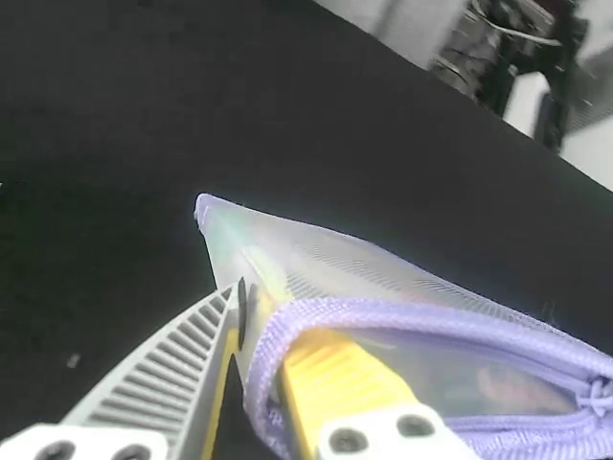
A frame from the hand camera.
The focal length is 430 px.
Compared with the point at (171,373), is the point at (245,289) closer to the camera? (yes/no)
No
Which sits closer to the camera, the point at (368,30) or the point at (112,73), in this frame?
That's the point at (112,73).
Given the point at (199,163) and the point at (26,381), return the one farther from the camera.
It would be the point at (199,163).
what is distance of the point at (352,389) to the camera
3.6 inches or so.
